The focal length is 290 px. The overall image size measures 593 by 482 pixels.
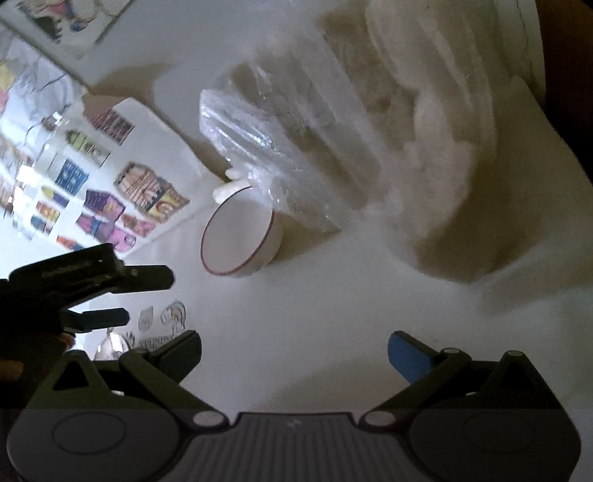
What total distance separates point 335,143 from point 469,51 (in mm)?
81

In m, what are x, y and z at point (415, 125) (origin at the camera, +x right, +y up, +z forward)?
(0.050, 0.049, 0.110)

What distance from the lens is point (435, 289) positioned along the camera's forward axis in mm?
175

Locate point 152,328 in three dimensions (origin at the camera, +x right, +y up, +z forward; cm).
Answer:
(-18.7, -11.0, 33.5)

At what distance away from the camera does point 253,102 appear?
5.34 inches

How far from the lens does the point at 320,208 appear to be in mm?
218

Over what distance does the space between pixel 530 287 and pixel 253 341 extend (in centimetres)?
21.8

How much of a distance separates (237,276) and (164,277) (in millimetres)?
66

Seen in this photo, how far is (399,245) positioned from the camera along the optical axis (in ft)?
0.42

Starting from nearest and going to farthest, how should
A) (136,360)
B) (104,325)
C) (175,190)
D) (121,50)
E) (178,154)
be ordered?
(136,360), (121,50), (104,325), (178,154), (175,190)

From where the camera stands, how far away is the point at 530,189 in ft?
0.52

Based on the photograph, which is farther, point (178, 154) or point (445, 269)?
point (178, 154)

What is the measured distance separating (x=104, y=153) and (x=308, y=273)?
0.28m

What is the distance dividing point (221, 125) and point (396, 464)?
0.609 ft

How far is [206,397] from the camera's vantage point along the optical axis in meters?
0.24

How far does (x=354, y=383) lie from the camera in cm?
17.6

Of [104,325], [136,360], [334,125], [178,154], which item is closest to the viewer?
[136,360]

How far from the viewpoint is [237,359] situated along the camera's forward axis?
9.42 inches

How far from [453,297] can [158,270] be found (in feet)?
0.68

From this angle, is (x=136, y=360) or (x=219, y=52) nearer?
(x=136, y=360)

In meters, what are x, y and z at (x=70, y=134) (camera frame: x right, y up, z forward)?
(-0.268, 0.133, 0.254)

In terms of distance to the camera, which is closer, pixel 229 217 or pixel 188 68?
pixel 188 68

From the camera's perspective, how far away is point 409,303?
0.596 ft
